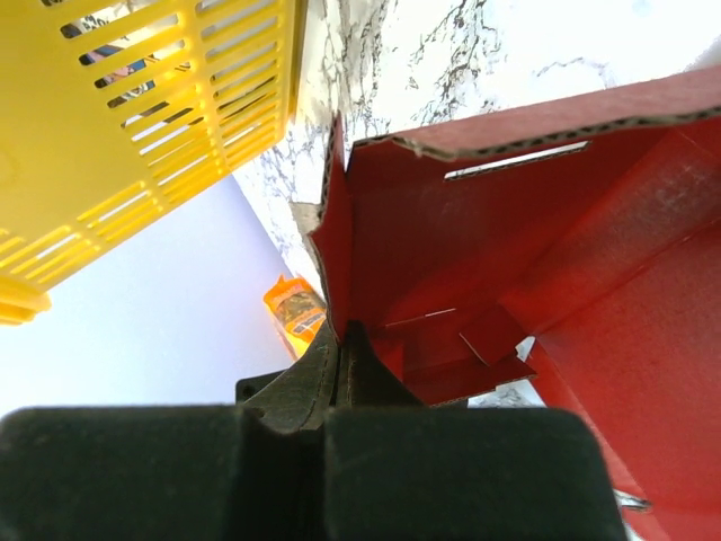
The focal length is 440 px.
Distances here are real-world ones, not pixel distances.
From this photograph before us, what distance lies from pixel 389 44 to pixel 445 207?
10.8 centimetres

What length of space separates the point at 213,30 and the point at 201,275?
0.62m

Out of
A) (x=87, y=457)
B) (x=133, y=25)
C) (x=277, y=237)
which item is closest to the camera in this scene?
(x=87, y=457)

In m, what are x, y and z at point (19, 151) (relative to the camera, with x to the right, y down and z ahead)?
(-0.146, -0.051, 0.185)

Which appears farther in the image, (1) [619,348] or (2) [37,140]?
(2) [37,140]

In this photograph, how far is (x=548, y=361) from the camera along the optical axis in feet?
0.63

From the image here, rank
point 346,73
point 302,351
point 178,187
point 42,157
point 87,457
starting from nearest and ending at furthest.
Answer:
point 87,457 → point 42,157 → point 346,73 → point 178,187 → point 302,351

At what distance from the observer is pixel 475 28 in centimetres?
14.2

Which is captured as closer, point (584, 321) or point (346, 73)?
point (584, 321)

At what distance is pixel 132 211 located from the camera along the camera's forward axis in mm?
289

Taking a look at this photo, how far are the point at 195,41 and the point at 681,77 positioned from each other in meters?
0.18

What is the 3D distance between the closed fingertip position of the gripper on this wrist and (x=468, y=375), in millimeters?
70

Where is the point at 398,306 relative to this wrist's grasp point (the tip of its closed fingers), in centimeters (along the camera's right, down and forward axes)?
(2.0, -0.7, 2.3)

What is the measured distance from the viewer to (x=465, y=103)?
164mm

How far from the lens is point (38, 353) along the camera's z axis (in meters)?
0.70

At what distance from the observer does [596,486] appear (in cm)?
3.0

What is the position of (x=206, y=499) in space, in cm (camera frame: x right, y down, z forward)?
(-1.1, 1.6, 3.1)

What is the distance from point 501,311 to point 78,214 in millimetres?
239

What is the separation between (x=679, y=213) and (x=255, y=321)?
72.4 cm

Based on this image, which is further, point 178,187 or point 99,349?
point 99,349

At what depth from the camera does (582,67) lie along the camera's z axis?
0.12 meters

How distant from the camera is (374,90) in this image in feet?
0.71

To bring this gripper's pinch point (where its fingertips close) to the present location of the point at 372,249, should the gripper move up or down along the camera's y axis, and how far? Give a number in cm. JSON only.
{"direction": "up", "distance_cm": 2.6}

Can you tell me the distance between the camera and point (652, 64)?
10.2 centimetres

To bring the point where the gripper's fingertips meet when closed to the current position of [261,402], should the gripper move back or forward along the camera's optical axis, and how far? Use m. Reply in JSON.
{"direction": "back", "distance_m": 0.068}

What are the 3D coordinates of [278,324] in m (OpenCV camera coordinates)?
(-0.123, 0.074, 0.645)

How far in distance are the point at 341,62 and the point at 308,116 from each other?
88 mm
